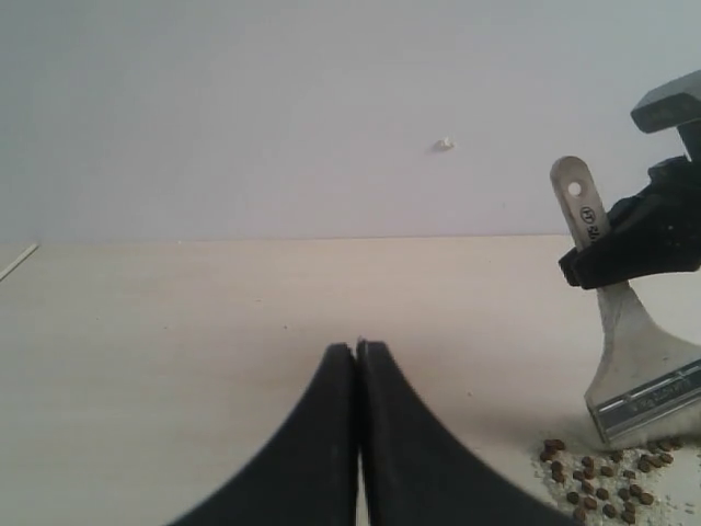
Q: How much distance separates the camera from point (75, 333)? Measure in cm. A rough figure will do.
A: Somewhere near 52 centimetres.
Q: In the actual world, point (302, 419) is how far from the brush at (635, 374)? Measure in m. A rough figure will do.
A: roughly 0.32 metres
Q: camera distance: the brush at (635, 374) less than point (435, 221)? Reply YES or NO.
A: YES
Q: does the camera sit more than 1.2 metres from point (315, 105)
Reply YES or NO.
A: NO
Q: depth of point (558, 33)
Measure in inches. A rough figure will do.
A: 23 inches.
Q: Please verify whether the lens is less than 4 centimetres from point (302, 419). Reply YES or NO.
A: NO
